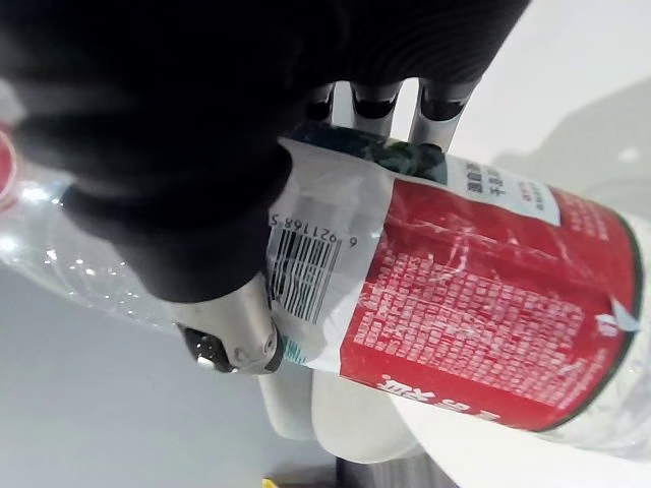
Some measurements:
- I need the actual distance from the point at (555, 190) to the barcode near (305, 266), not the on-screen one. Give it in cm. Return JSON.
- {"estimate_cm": 7.8}
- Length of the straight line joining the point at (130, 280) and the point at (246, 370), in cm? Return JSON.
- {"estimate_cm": 4.4}
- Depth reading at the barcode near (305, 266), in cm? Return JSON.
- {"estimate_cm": 8.0}
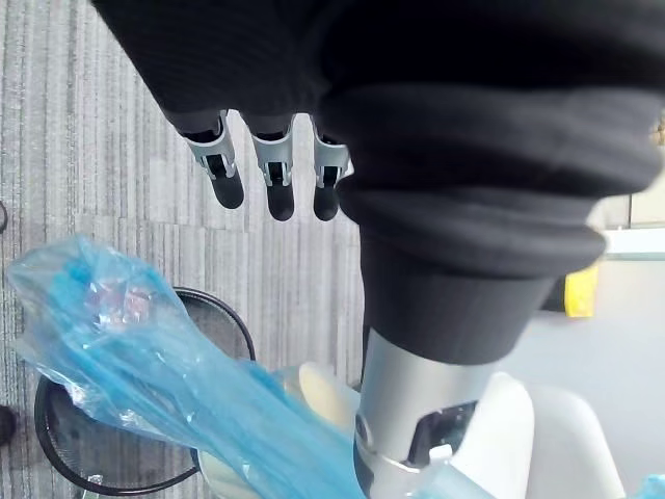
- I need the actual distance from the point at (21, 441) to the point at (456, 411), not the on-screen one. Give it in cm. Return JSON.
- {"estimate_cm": 63.7}
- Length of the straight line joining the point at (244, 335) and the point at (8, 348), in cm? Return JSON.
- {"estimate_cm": 34.6}
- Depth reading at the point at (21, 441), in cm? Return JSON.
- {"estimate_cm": 43.5}
